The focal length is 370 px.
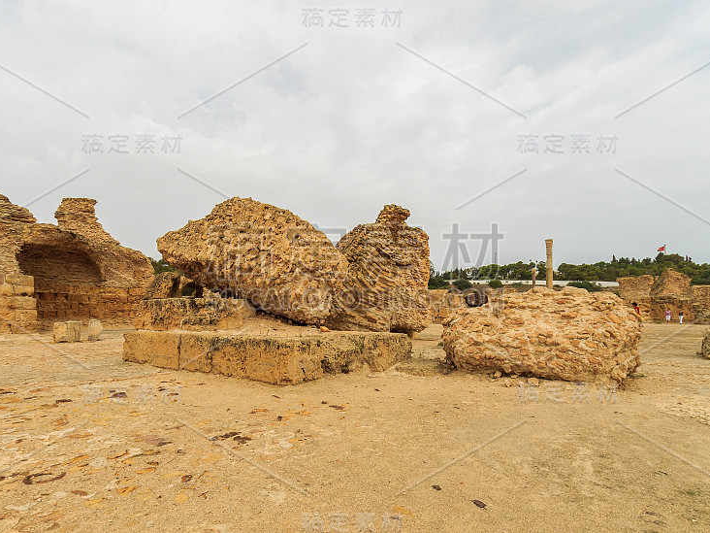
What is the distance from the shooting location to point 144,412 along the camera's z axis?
2.95 meters

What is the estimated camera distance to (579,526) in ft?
4.99

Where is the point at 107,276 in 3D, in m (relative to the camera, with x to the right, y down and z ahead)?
(-9.92, 0.40, 14.72)

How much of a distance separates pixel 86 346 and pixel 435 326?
42.7ft

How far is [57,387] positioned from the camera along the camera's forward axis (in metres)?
3.66

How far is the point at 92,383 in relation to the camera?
3895 mm

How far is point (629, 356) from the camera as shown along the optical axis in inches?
172

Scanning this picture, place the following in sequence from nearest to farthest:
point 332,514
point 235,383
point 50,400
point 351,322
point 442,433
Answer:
point 332,514 < point 442,433 < point 50,400 < point 235,383 < point 351,322

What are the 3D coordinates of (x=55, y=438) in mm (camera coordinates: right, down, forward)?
(-1882, 1081, 2309)

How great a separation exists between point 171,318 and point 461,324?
4.37 m

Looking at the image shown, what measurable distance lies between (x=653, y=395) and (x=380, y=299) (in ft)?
17.3

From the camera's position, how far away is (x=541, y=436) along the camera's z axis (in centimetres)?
255

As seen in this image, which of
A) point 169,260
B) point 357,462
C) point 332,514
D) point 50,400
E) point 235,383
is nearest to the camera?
point 332,514

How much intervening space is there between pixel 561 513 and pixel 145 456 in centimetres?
214

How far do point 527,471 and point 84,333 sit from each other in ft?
43.3

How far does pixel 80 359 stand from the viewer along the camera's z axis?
18.6 ft

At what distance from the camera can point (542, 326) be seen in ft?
14.1

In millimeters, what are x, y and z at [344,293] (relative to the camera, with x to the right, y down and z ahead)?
(-224, 599, 8100)

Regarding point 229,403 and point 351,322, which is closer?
point 229,403

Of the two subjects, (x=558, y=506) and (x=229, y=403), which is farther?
(x=229, y=403)

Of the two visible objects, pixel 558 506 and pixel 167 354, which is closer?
pixel 558 506

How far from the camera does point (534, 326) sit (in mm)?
4329

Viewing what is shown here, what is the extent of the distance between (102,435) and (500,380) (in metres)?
3.81
